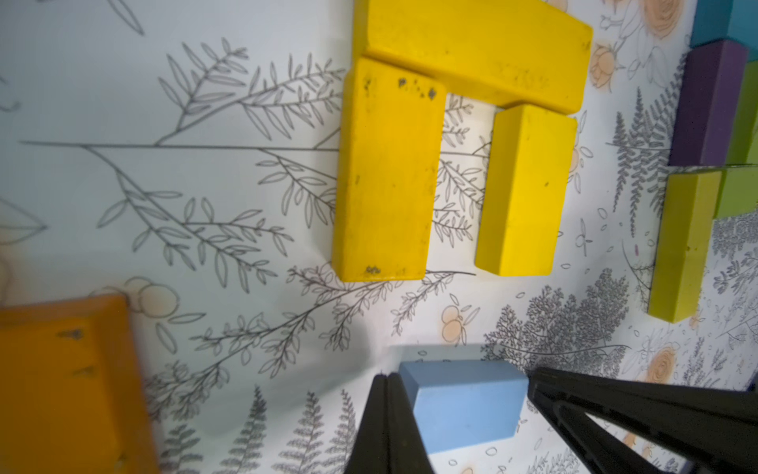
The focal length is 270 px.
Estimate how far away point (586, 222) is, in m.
0.142
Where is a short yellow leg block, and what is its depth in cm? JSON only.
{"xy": [533, 134], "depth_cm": 9.8}
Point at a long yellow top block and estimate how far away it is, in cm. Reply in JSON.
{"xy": [691, 190], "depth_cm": 15.7}
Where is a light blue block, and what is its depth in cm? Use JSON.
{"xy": [467, 397], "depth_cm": 10.2}
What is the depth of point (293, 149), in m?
0.081
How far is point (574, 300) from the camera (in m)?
0.149
